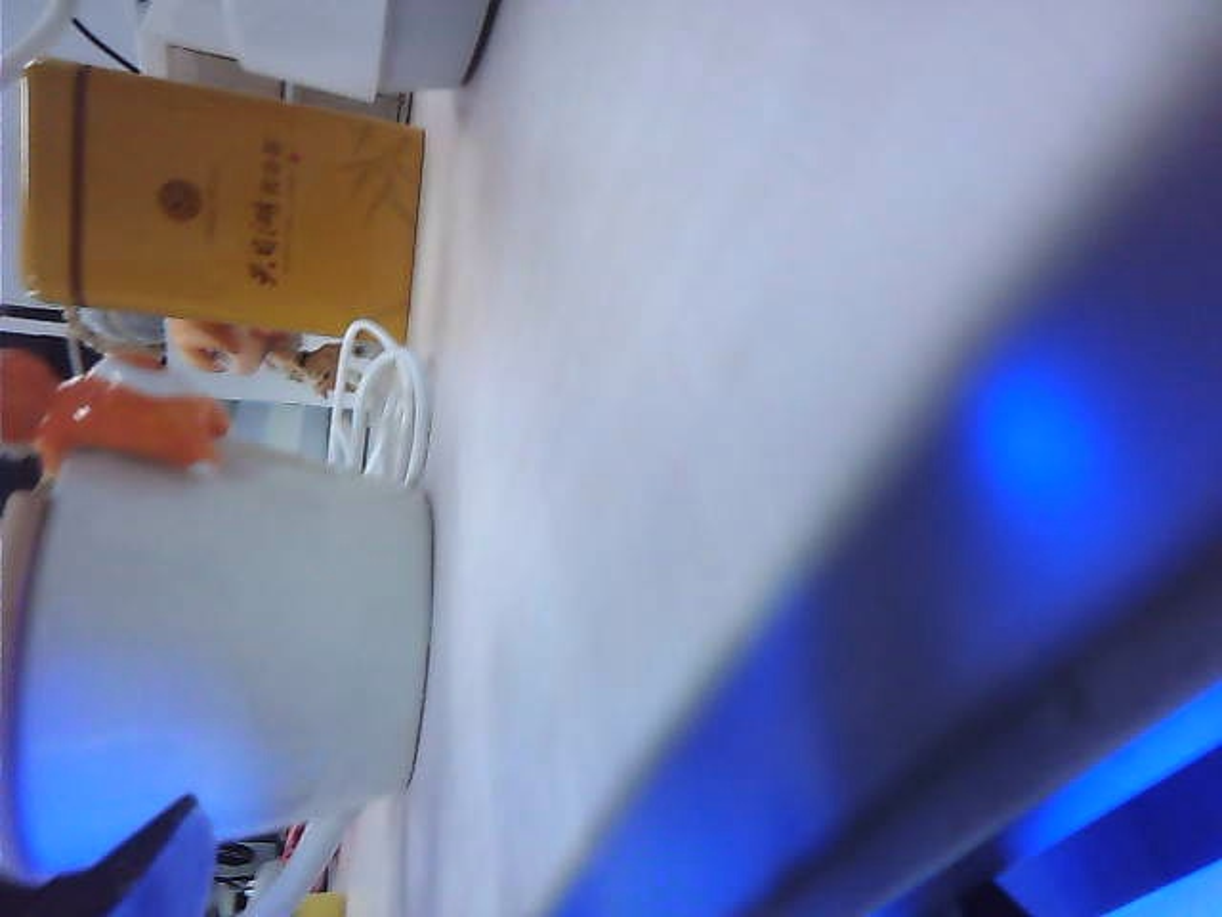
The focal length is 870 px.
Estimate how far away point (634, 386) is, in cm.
7.2
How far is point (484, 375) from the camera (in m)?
0.151
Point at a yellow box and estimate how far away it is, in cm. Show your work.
Location: (184, 201)
Edge pixels: (201, 318), (228, 92)
Size in the image = √((228 − 201)² + (318 − 92)²) = 228 px
True size ≈ 8.1 cm
Distance = focal length × true size / size in the image = 870 × 8.1 / 228 = 30.9 cm
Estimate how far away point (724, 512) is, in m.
0.051
